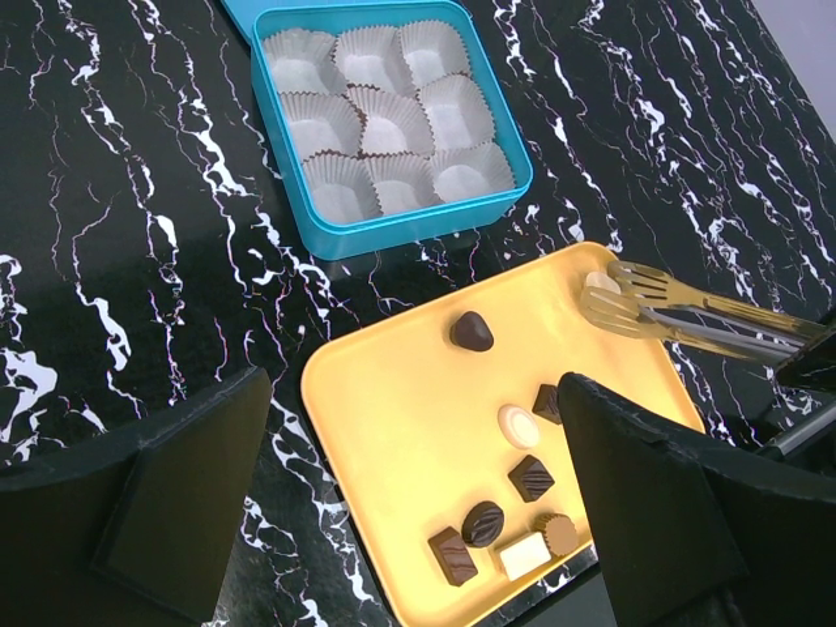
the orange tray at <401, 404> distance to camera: 38.4 centimeters.
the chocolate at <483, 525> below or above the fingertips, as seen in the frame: Below.
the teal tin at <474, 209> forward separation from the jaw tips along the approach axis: 24.2 centimeters.
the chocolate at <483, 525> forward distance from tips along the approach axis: 4.1 centimeters.
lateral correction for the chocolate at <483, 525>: Right 4.8 centimeters.
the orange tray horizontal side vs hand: Left.
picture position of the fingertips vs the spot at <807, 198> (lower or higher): Lower.
